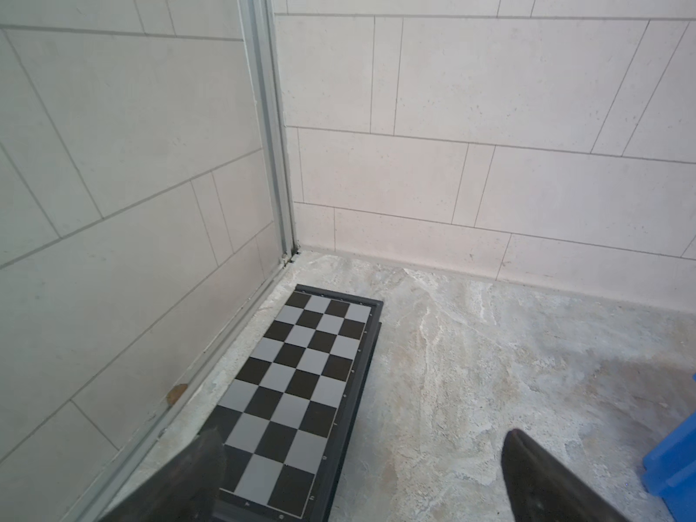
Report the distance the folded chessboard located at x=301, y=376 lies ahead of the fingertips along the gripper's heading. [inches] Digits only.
5.8
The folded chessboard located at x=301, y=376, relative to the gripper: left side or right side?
left
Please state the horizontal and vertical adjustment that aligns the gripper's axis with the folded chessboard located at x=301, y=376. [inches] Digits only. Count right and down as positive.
(-2.5, 5.1)
